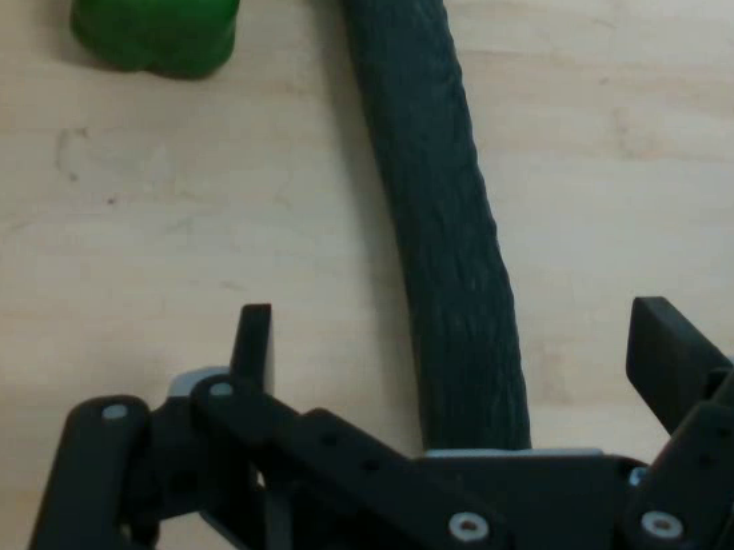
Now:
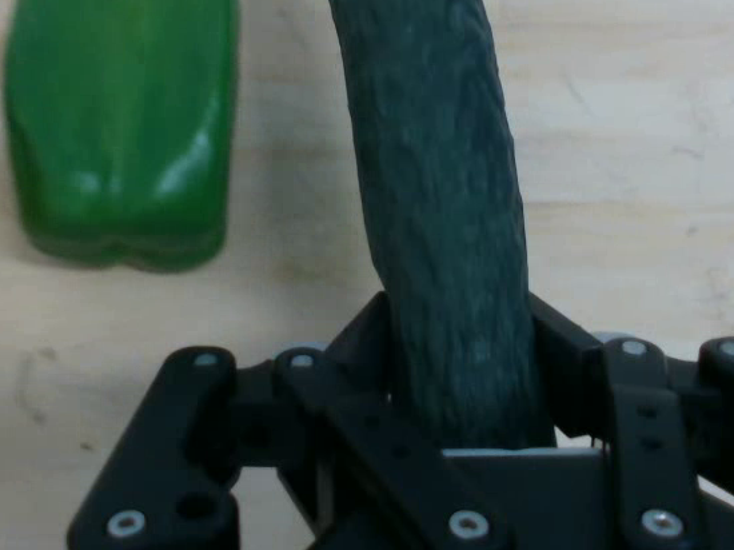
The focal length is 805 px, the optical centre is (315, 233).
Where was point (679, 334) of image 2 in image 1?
[585, 151]
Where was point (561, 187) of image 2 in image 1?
[502, 41]
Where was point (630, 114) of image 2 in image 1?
out of view
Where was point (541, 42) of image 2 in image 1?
out of view
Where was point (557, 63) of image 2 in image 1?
out of view
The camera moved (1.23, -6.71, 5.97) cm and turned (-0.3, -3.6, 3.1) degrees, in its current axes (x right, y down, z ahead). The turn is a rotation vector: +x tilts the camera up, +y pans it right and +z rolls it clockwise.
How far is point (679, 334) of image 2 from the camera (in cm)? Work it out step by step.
Same point in image 1: (585, 151)
Lens distortion: small
Without the rotation = (585, 151) rotated by (0.3, 3.6, -3.1) degrees = (638, 129)
Parallax in y = 129 - 334 = -205 px
Pixels from centre = 129 - 233 = -104 px
Depth = (focal length * move down - pixels from centre * move ahead) / parallax = (805 * (-6.71) - (-104) * 5.97) / (-205) = (-5401.55 - (-620.88)) / (-205) = -4780.67 / (-205) = 23.3 cm
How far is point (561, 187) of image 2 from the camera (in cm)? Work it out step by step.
Same point in image 1: (502, 41)
Lens distortion: small
Without the rotation = (502, 41) rotated by (0.3, 3.6, -3.1) degrees = (545, 22)
Parallax in y = 22 - 187 = -165 px
Pixels from centre = 22 - 233 = -211 px
Depth = (focal length * move down - pixels from centre * move ahead) / parallax = (805 * (-6.71) - (-211) * 5.97) / (-165) = (-5401.55 - (-1259.67)) / (-165) = -4141.88 / (-165) = 25.1 cm
